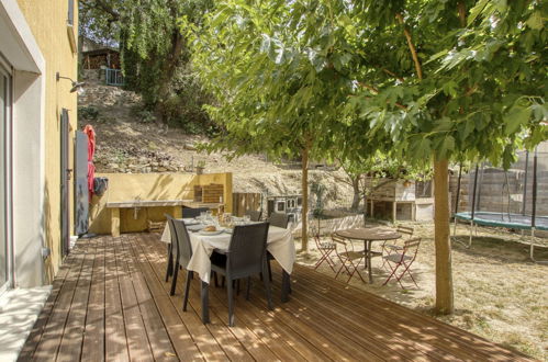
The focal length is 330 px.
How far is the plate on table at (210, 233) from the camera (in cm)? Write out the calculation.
Endpoints: (197, 232), (222, 232)
True span ≈ 27.6 cm
Span in pixels = 222 - 197 = 25 px
Distance = focal length * true span / span in pixels = 330 * 27.6 / 25 = 364.3 cm
